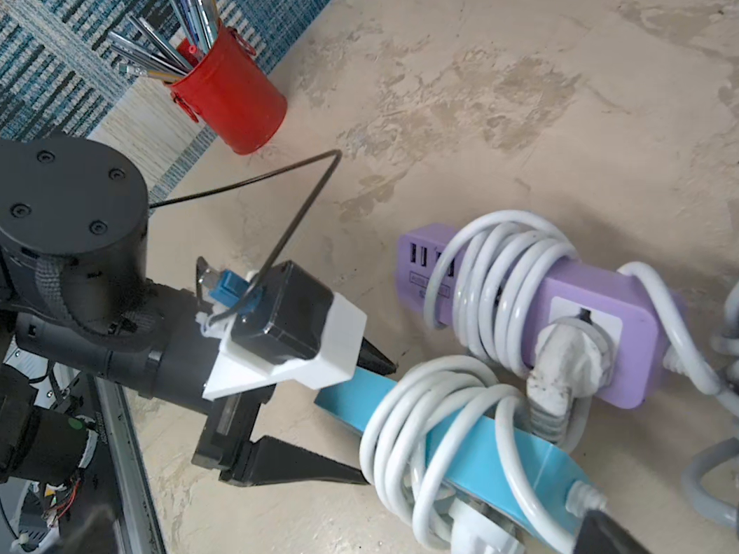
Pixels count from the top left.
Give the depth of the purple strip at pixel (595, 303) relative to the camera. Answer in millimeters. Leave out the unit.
228
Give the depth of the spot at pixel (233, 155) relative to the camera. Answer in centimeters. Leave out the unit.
60.9
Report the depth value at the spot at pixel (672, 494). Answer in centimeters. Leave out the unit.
23.6
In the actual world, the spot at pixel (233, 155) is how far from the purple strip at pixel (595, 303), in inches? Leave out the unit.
19.8
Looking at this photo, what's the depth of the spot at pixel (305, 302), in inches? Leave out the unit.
7.4
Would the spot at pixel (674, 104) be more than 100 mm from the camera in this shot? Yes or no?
yes
